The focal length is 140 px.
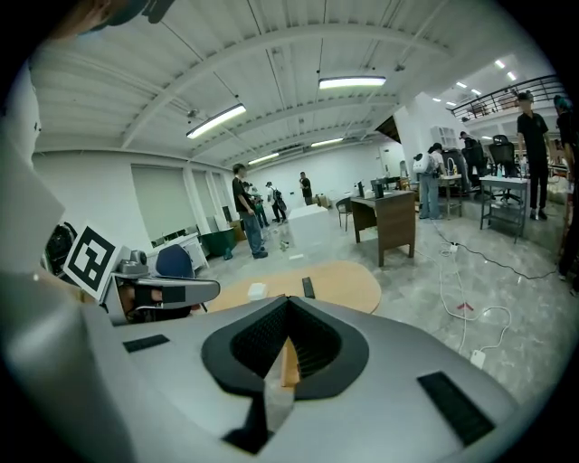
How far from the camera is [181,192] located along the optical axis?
9.967ft

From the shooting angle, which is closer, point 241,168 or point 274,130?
point 241,168

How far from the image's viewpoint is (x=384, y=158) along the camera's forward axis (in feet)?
14.458

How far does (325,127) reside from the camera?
3.787 metres

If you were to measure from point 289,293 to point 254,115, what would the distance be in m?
3.435

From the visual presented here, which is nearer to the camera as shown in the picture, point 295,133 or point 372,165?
point 295,133

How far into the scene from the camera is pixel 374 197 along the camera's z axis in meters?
1.211

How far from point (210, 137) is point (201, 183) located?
1.620 m

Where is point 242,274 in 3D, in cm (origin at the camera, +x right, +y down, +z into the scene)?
(-73.3, 71.4, 209.8)

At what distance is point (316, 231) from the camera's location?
2.450 m

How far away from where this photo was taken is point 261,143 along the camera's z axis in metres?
4.098

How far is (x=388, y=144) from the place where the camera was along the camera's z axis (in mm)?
4255

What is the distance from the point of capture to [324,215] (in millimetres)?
2349

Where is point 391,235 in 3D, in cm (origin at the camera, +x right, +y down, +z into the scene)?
(107.6, 5.3, 121.4)

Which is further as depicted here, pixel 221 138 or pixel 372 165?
pixel 372 165

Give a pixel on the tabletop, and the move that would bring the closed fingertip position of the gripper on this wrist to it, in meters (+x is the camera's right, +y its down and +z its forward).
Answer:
(345,285), offset (0.314, 0.239, 0.559)

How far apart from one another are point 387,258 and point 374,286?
1141mm

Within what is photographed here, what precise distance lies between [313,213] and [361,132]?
4450 mm
